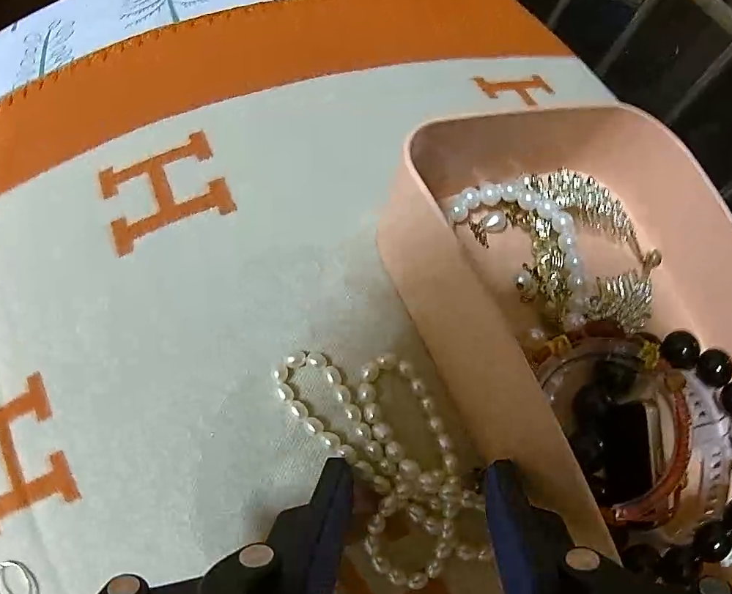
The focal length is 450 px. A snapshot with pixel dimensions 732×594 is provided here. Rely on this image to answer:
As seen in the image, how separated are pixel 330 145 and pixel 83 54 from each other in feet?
0.530

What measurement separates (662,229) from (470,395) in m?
0.127

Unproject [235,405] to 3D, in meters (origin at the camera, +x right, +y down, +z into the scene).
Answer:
(-0.039, 0.031, 0.128)

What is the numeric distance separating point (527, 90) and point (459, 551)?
0.708 feet

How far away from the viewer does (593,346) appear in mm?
131

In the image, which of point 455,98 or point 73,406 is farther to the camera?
point 455,98

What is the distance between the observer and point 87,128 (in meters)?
0.163

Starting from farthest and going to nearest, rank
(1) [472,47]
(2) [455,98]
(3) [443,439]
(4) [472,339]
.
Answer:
(1) [472,47], (2) [455,98], (3) [443,439], (4) [472,339]

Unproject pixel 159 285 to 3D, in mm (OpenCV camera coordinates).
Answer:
(-69, -6, 139)

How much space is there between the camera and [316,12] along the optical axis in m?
0.212

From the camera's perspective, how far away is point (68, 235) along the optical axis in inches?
5.59

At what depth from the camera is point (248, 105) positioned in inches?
6.93

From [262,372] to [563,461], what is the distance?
0.089 meters

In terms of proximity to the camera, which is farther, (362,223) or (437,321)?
(362,223)

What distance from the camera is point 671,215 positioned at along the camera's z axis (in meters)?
0.162

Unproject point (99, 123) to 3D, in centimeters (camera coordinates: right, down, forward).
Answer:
(-11.9, -8.0, 16.4)

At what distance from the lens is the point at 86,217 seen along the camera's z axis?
0.478 ft

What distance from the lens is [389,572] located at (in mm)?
114

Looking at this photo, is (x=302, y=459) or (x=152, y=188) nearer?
(x=302, y=459)

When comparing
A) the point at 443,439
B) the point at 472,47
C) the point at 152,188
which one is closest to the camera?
the point at 443,439

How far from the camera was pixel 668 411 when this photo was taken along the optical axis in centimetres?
11.6

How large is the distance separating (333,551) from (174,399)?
6.9cm

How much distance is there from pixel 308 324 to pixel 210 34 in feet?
0.553
